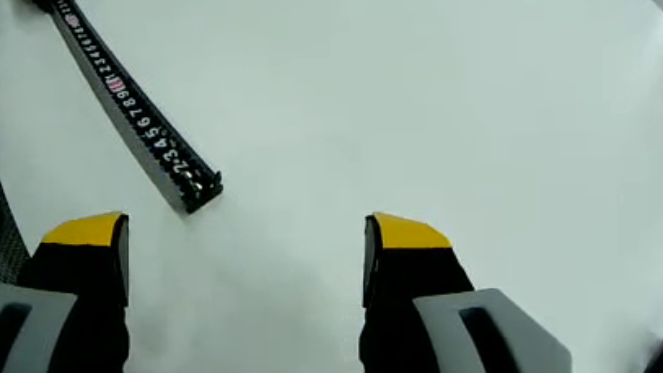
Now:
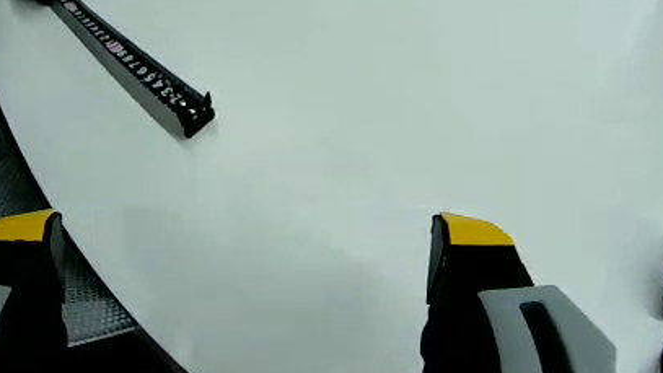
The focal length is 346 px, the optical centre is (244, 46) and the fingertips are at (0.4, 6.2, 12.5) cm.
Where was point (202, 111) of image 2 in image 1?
[209, 188]
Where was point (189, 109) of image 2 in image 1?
[195, 183]
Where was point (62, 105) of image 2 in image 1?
[52, 144]
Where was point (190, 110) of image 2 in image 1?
[195, 184]
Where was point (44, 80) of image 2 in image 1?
[35, 109]
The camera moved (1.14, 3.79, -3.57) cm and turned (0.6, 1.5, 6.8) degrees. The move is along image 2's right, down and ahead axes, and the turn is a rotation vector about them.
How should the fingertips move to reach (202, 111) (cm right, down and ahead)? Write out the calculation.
In image 1: (209, 188)
Lens distortion: too large to triangulate
Depth ~ 20.7 cm
Right of the camera = (x - centre x) * depth / focal length = (202 - 244) * 20.7 / 346 = -2.5 cm
Down from the camera = (y - centre y) * depth / focal length = (111 - 46) * 20.7 / 346 = 3.9 cm
From the fingertips = (right, down, depth) - fingertips = (-2.5, 3.9, 20.7) - (0.4, 6.2, 12.5) = (-2.9, -2.3, 8.2) cm
Would the fingertips close on that exact spot? no
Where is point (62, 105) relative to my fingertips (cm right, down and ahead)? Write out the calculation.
In image 1: (52, 144)
Lens distortion: too large to triangulate
Depth ~ 22.4 cm
Right of the camera ~ -13.2 cm
Down from the camera ~ 4.2 cm
From the fingertips = (right, down, depth) - fingertips = (-13.2, 4.2, 22.4) - (0.4, 6.2, 12.5) = (-13.6, -2.0, 9.9) cm
Would the fingertips close on that exact spot? no
